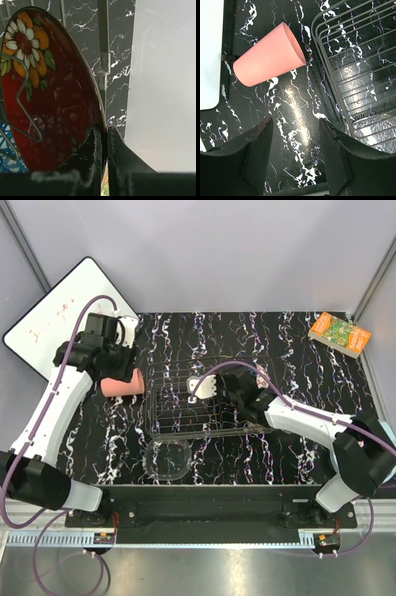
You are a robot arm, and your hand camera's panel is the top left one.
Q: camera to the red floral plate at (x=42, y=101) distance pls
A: 18.5 centimeters
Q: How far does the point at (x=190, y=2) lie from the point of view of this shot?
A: 45.0 centimeters
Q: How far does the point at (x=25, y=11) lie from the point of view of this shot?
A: 16.9 centimeters
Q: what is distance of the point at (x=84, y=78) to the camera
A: 14.7 centimeters
